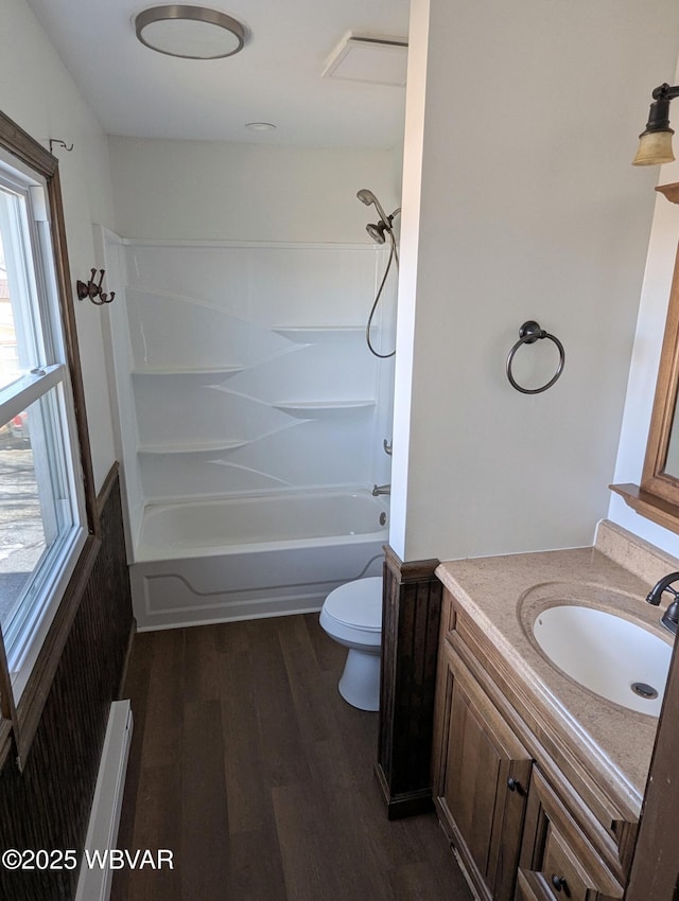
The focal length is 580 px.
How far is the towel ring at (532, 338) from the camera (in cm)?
161.8
